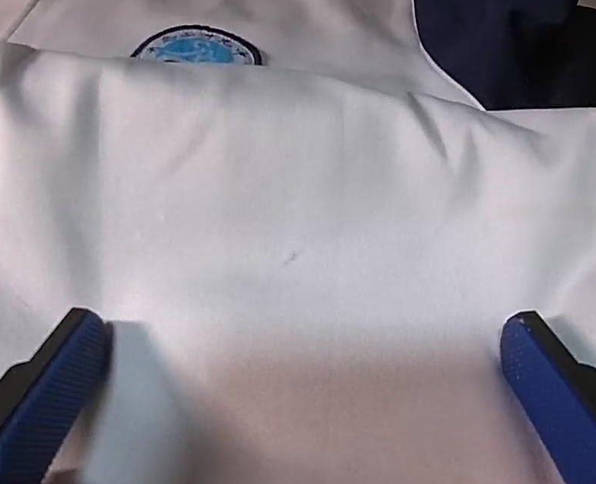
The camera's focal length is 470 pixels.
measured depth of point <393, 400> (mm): 106
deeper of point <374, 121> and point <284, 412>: point <374, 121>
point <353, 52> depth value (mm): 199
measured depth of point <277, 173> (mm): 129
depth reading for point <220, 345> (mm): 109
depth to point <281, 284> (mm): 122
